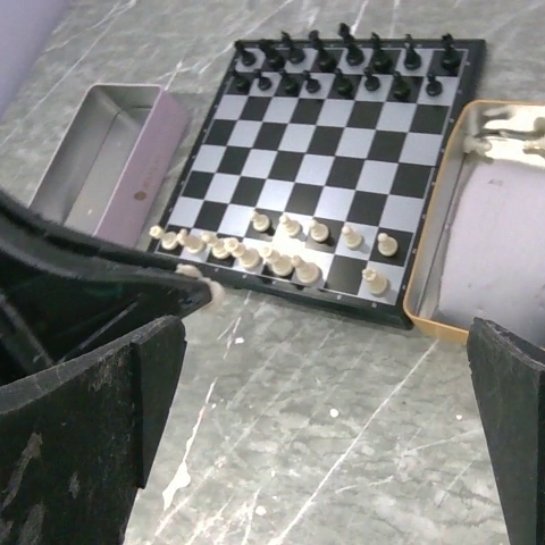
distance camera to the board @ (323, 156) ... 19in
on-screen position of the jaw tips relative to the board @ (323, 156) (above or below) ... below
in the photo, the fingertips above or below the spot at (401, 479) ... above
